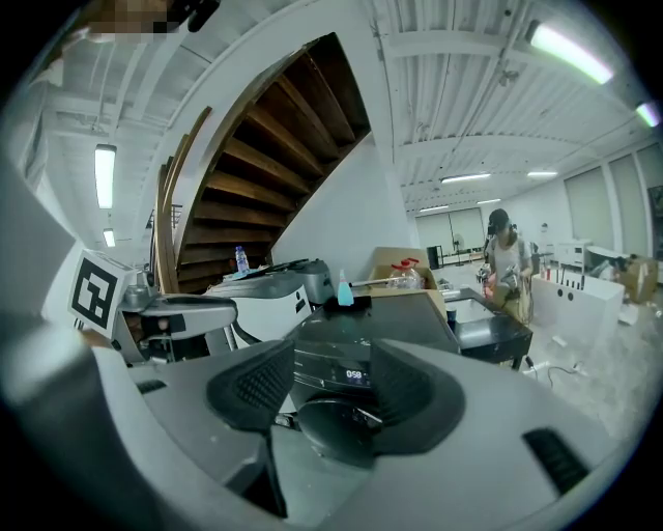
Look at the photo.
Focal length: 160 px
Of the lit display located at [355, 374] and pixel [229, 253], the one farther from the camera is pixel [229, 253].
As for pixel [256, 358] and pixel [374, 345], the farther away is pixel [374, 345].
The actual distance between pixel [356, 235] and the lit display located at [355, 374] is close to 157.3 centimeters.
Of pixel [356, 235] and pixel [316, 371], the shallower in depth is pixel [316, 371].
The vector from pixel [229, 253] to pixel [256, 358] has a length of 201.0 centimeters.
